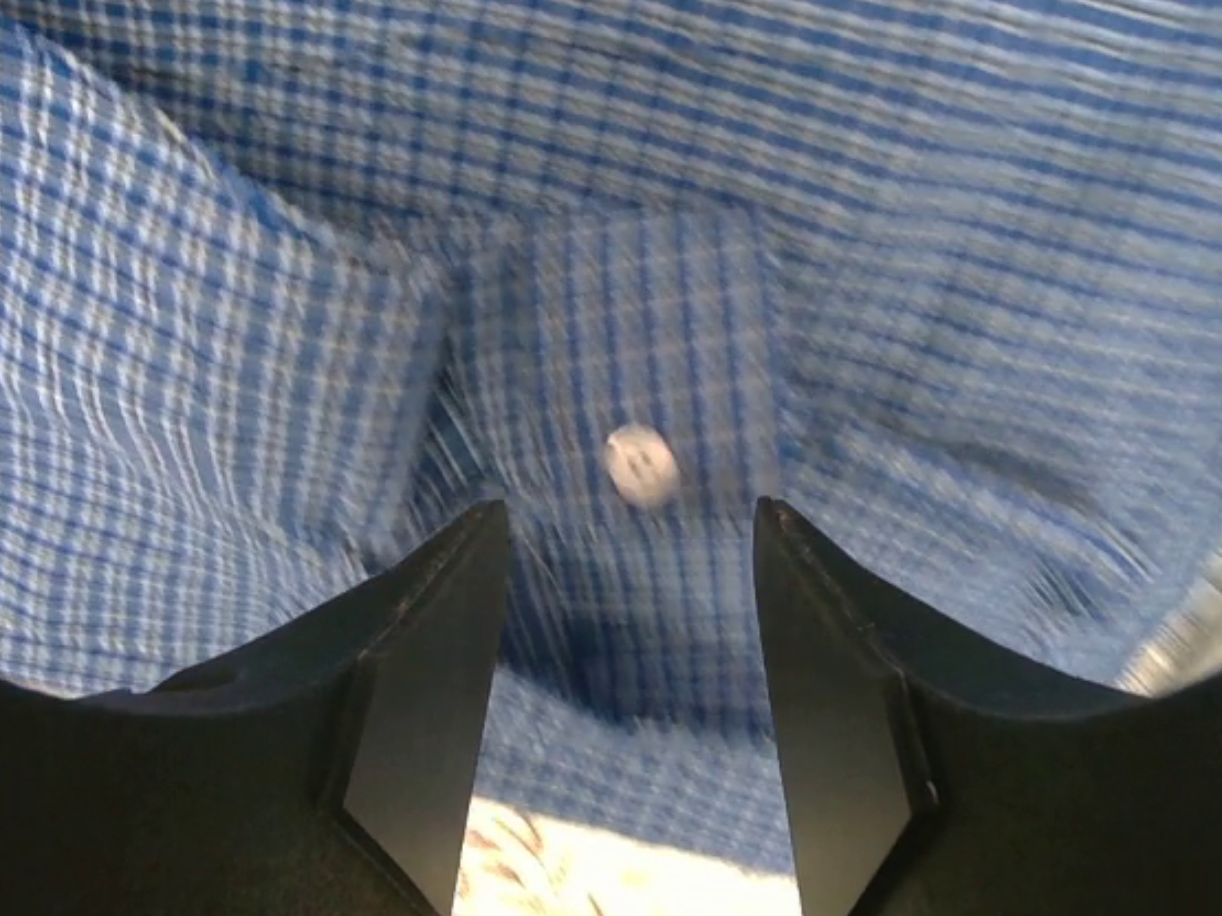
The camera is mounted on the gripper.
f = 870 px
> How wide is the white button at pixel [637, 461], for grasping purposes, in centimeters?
1.5
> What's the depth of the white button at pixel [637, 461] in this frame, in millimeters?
192
